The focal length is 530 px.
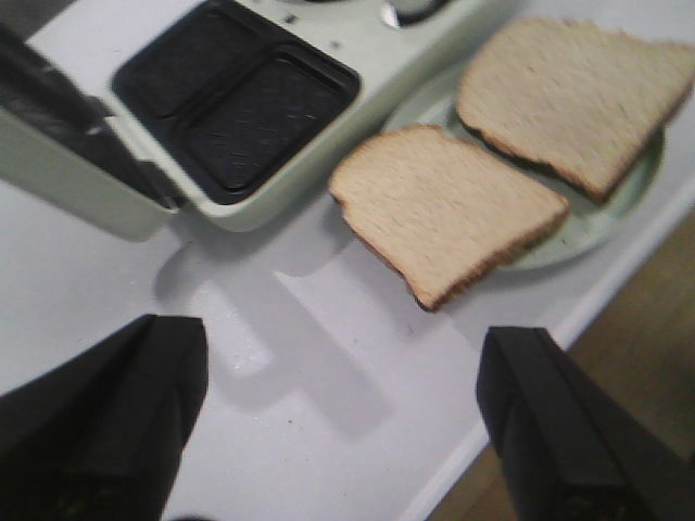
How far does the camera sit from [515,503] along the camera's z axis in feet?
0.291

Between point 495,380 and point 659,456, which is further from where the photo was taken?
point 495,380

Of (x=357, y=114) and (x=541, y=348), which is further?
(x=357, y=114)

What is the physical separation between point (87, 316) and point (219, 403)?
15.8 centimetres

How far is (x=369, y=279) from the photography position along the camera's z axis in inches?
14.41

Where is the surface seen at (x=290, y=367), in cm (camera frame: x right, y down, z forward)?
(-3.8, 8.6, 35.0)

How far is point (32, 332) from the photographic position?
44.9cm

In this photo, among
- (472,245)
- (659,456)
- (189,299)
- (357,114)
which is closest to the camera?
(659,456)

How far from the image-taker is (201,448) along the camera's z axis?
34.3 cm

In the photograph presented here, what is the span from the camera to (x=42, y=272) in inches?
18.97

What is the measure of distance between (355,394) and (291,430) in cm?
4.5

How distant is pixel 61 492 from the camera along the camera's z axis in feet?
0.223

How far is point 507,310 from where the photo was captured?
0.324 meters

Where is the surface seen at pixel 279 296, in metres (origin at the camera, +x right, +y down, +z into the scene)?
(-0.049, 0.043, 0.381)

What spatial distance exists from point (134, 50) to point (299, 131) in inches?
13.94

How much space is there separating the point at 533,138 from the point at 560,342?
0.135m

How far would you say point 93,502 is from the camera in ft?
0.224

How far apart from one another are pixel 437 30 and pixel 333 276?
19.3 cm

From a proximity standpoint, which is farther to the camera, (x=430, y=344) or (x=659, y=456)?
(x=430, y=344)

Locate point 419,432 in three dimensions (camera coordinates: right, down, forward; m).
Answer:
(0.040, 0.111, 0.303)

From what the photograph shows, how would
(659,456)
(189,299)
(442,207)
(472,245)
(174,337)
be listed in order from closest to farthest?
(659,456) → (174,337) → (472,245) → (442,207) → (189,299)

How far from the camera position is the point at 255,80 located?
1.392 ft

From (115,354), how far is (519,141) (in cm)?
32.1
